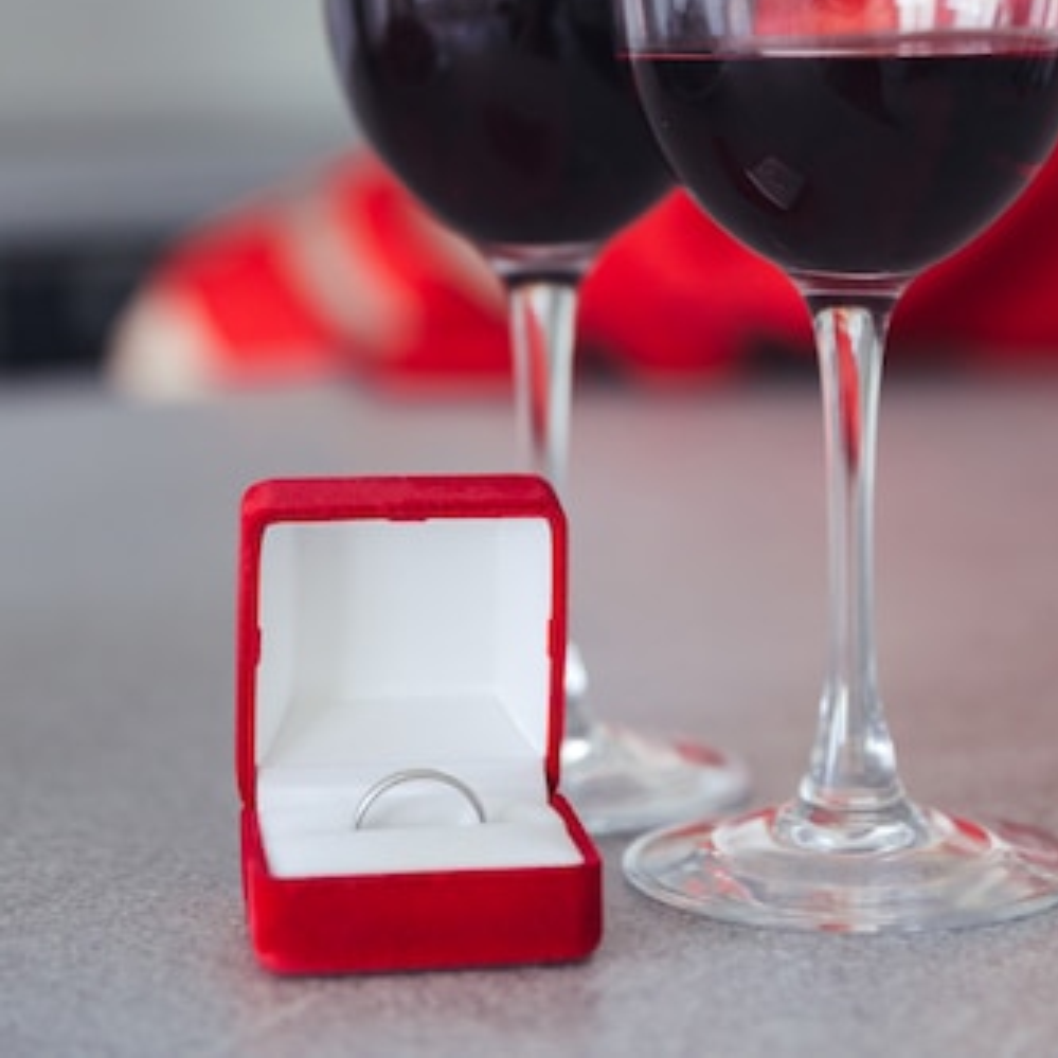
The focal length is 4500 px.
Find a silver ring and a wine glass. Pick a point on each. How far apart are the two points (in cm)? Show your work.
Silver ring: at (414, 776), depth ≈ 71.3 cm
Wine glass: at (853, 106), depth ≈ 73.1 cm
Gap in the image plane ≈ 12.7 cm
Depth gap = 73.1 - 71.3 = 1.8 cm
Straight-line distance = sqrt(gap in the image plane^2 + depth gap^2) = sqrt(12.7^2 + 1.8^2) = 12.8 cm
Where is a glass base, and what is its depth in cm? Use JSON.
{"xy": [856, 872], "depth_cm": 72.7}
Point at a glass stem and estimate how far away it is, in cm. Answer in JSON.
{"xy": [853, 649], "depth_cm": 74.2}
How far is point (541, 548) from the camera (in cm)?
73.5
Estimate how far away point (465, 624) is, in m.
0.746
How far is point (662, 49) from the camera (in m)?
0.739
